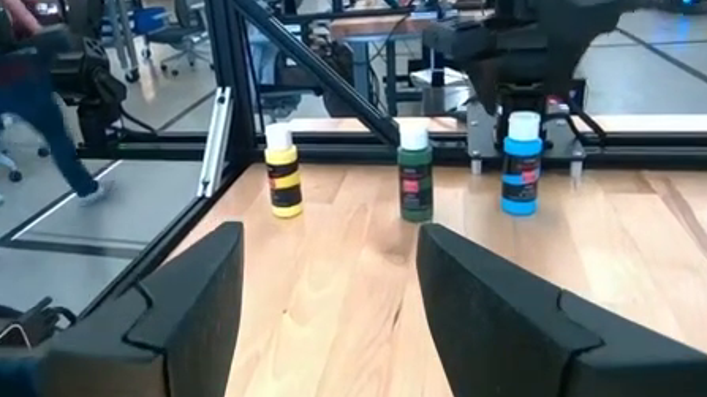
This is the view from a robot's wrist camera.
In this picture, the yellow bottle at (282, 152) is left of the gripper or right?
left
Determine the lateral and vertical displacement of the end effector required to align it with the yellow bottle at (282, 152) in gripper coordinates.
left 0.018 m; down 0.128 m
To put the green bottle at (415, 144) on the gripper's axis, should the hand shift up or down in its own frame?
down
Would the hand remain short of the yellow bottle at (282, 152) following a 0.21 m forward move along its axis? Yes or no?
yes
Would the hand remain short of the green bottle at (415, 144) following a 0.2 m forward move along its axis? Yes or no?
yes
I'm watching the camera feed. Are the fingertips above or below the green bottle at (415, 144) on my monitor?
below
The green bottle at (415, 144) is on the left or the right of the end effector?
right
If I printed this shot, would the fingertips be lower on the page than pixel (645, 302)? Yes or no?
no
